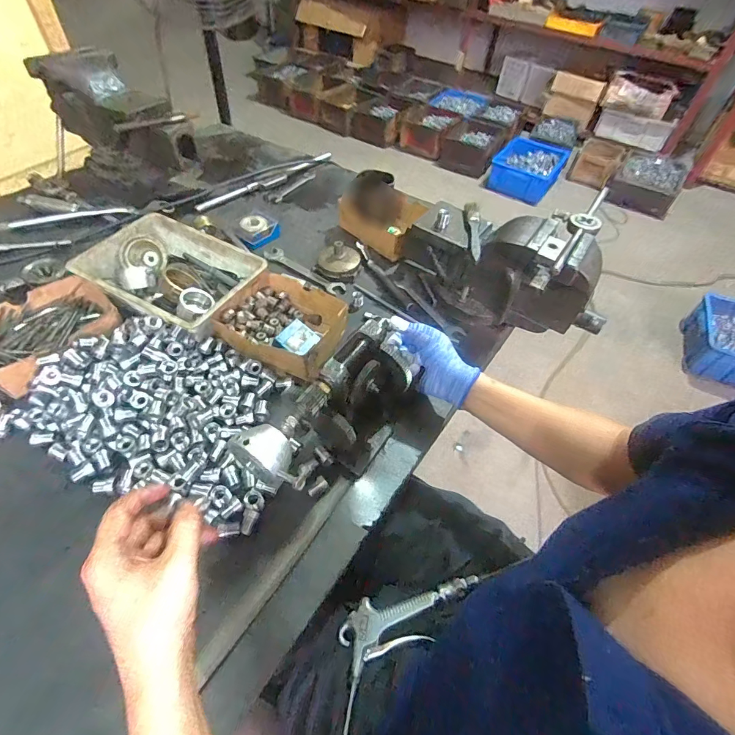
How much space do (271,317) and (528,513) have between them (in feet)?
2.83

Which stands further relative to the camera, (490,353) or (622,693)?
(490,353)

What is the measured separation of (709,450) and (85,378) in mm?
619

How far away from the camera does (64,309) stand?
1.966 ft

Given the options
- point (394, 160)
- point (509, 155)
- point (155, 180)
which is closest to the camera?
point (155, 180)

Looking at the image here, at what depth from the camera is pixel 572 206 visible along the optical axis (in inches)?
95.67

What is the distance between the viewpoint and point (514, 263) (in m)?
0.60

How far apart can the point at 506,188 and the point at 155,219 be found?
6.930 ft

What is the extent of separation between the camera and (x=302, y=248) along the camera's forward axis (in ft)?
2.56

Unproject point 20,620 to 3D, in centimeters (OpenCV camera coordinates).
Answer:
(-33.1, 24.2, 38.4)

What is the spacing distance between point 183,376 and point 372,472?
28.4 cm

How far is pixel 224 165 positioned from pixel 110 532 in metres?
0.99

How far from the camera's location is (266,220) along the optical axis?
2.573ft

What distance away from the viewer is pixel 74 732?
33.8 centimetres

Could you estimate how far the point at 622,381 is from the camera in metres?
1.49

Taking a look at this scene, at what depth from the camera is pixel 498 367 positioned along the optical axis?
4.683 ft

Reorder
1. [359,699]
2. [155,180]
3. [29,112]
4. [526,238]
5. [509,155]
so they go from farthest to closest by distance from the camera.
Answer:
[509,155] → [29,112] → [155,180] → [526,238] → [359,699]

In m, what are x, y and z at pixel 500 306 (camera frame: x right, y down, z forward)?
(0.220, -0.100, 0.666)

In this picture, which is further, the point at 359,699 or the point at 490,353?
the point at 490,353

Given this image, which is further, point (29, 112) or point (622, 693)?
point (29, 112)

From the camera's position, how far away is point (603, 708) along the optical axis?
15.0 centimetres

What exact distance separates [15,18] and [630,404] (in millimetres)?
2595

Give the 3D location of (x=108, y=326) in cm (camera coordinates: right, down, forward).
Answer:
(-36.8, -5.9, 57.4)
